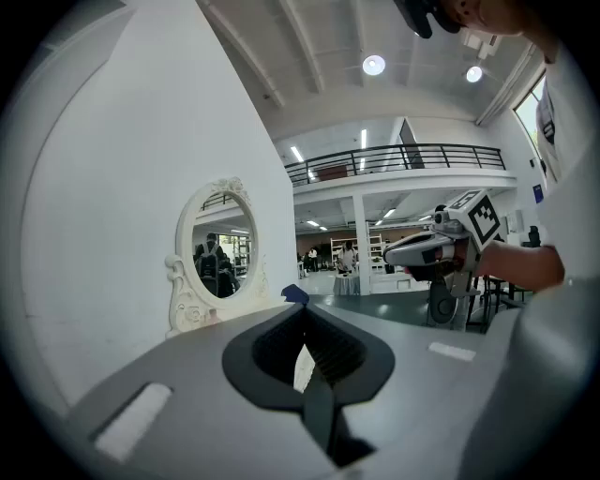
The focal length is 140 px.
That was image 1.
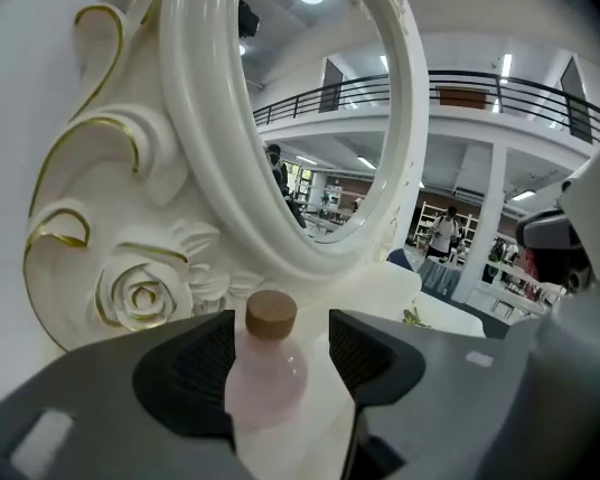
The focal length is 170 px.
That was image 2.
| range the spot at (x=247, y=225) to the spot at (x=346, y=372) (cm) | 11 |
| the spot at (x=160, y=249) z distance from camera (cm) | 8 |
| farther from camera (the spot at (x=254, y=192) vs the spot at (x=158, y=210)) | spot at (x=254, y=192) |
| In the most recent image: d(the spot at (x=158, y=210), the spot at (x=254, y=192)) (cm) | 6 |
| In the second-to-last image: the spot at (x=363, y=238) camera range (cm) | 298 |
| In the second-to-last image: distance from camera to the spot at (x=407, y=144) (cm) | 272 |
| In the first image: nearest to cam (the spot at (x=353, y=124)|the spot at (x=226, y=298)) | spot at (x=226, y=298) |
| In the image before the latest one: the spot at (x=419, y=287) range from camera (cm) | 318 |
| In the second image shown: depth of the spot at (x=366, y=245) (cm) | 34 |
